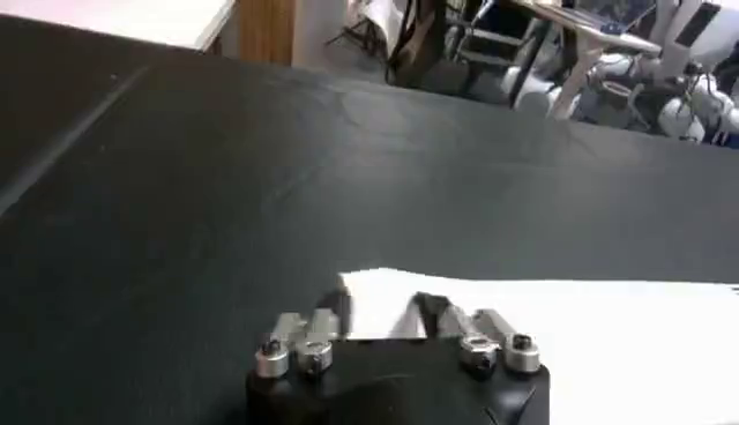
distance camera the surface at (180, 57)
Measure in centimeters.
roughly 45.2 cm
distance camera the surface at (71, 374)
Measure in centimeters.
roughly 17.1 cm
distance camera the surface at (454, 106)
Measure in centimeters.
roughly 52.7 cm
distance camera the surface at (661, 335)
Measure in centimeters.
roughly 25.1 cm
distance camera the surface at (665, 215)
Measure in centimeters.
roughly 42.7 cm
